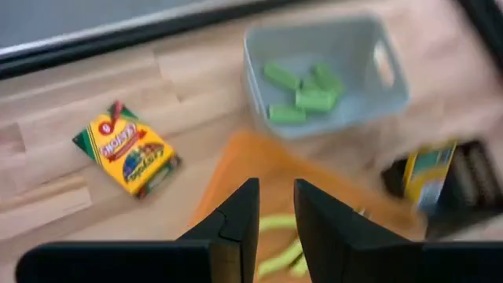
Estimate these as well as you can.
You point straight at the grey bin at column 341, row 42 after moving 123 millimeters right and 69 millimeters up.
In the photo, the yellow-and-green crayon box at column 119, row 141 is found to the left of the gripper.
To be level with the grey bin at column 341, row 42, the gripper must still advance 319 millimeters.
Measured left/right from the fingertips, the orange bin at column 255, row 157 sits 8 millimeters left.
The axial distance from the jaws to the yellow-and-green crayon box at column 119, row 141 is 192 millimeters.
